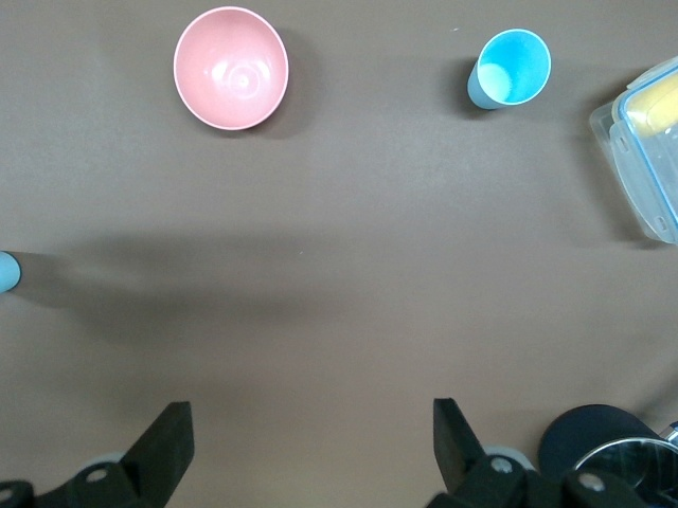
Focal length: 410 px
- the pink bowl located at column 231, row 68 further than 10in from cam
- yes
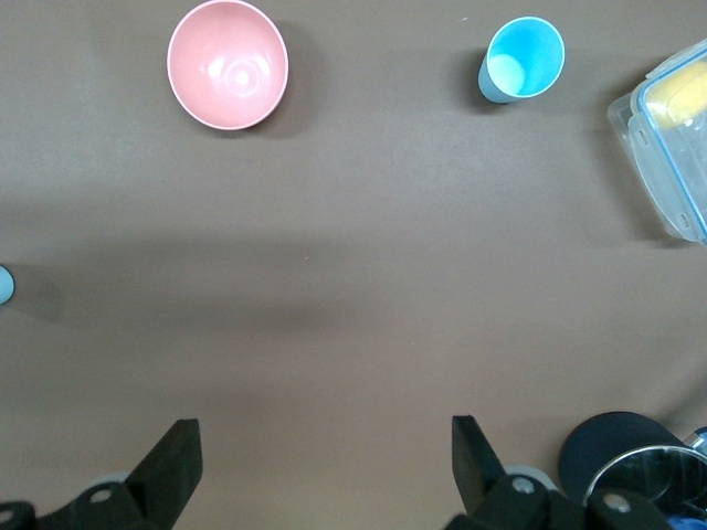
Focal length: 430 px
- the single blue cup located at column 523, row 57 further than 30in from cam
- no
